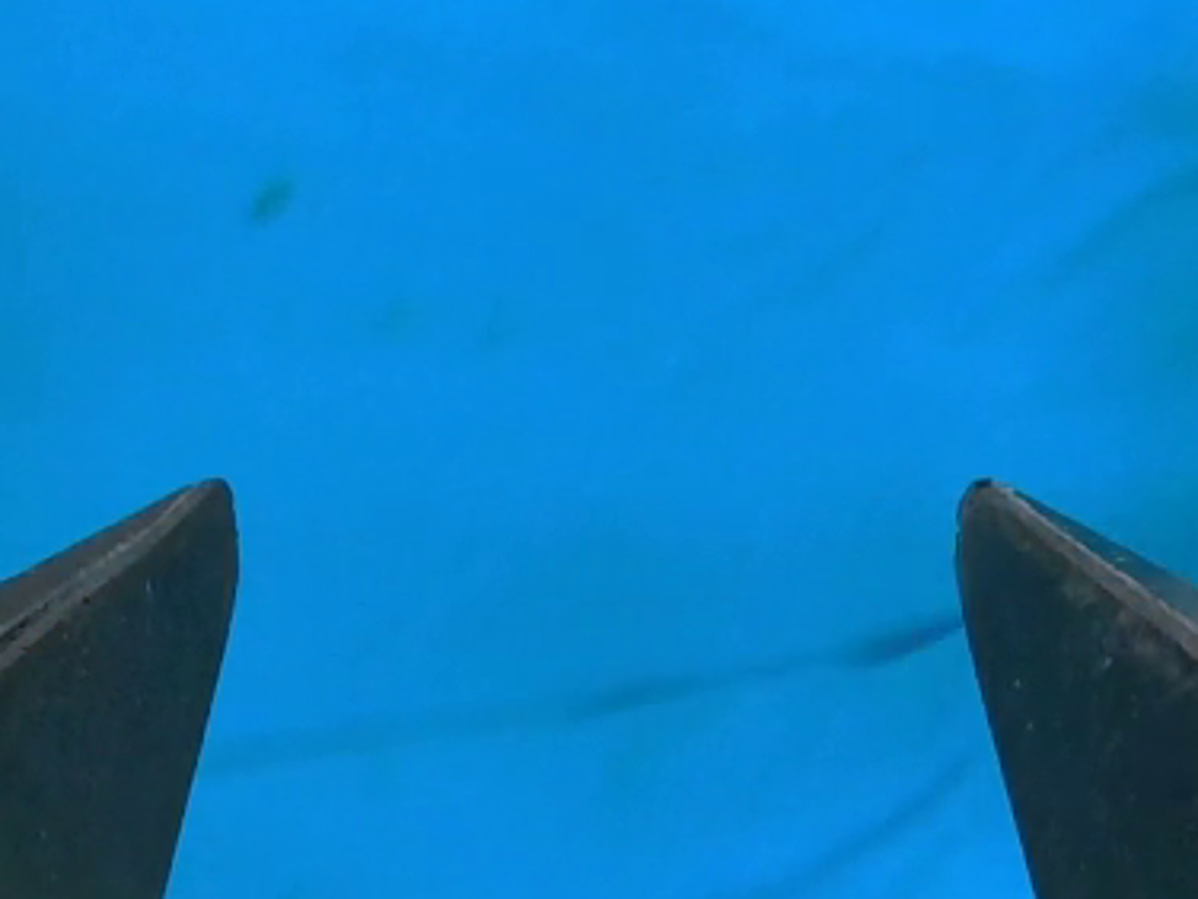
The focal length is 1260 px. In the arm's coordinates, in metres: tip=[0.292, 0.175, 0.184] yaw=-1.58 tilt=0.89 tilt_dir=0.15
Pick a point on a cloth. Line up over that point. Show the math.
Cloth: pixel (597, 211)
Where the gripper would land: (733, 435)
Gap right in the picture ≈ -0.035 m
Gap up in the picture ≈ 0.057 m
Picture right, in the arm's axes = (cos(yaw), sin(yaw)) = (cos(-1.58), sin(-1.58)) = (-0.009, -1.000)
Picture up, in the arm's axes = (-sin(yaw), cos(yaw)) = (1.000, -0.009)
Move = gap right × picture right + gap up × picture up = -0.035 × (-0.009, -1.000) + 0.057 × (1.000, -0.009) = (0.057, 0.034) m
New position = tip + move = (0.292, 0.175) + (0.057, 0.034) = (0.349, 0.209) m
Distance to move = √(0.057² + 0.034²) = 0.066 m
Already lined up (within 0.02 m)? 0.066 ≥ 0.02, so no
